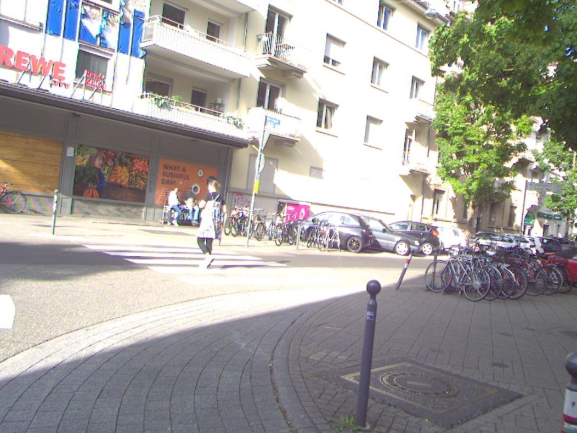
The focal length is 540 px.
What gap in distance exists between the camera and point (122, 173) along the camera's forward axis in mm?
20740

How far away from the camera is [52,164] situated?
62.6 ft

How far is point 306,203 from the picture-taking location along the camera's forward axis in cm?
2683

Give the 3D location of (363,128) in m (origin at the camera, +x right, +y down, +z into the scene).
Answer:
(4.29, -4.74, 30.12)

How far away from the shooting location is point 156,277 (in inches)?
367

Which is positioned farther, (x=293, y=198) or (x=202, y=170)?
(x=293, y=198)

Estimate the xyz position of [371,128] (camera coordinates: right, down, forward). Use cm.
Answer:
(479, -491, 3088)

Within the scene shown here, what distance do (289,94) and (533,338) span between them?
67.7ft

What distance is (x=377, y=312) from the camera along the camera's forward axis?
8.06 metres

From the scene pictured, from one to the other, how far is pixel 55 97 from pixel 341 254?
1018 cm

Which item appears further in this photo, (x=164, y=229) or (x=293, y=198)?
(x=293, y=198)

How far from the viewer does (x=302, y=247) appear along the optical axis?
19287mm

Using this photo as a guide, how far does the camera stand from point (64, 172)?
19.4 m

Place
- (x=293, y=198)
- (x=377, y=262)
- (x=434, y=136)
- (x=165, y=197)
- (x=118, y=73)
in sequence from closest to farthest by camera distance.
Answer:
(x=377, y=262)
(x=118, y=73)
(x=165, y=197)
(x=293, y=198)
(x=434, y=136)

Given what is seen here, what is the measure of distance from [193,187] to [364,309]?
15.5 metres

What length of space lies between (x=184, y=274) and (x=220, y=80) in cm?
1509

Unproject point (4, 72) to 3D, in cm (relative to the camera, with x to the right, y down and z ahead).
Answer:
(-876, -430, 1796)

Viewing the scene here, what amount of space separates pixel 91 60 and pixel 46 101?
3.41 meters

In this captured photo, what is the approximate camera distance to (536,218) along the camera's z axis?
48.6m

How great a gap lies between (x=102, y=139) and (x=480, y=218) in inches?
1199

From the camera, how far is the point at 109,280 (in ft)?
28.6

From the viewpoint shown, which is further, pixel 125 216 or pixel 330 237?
pixel 125 216

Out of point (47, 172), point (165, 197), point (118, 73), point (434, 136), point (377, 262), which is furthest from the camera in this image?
point (434, 136)
